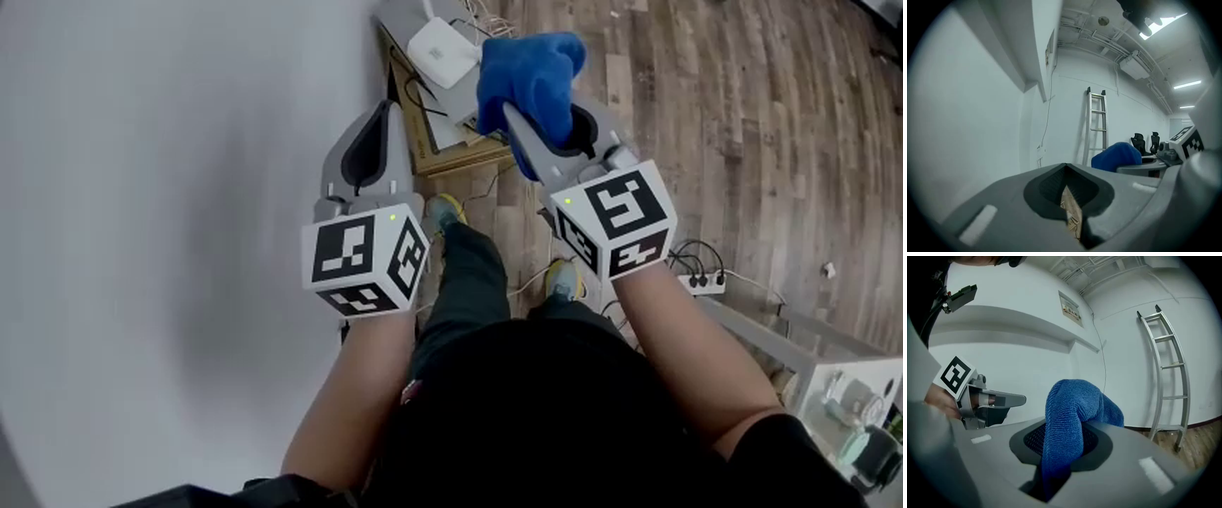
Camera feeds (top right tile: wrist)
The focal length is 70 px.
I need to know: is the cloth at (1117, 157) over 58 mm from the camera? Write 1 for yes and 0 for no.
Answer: 1
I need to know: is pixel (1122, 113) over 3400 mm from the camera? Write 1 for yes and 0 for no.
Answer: 0
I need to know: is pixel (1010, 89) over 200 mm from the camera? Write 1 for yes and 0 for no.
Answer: 1
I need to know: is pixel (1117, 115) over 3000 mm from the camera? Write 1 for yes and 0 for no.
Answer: 0
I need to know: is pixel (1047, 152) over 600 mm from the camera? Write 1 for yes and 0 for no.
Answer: 1
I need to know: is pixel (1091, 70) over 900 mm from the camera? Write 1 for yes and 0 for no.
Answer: 1
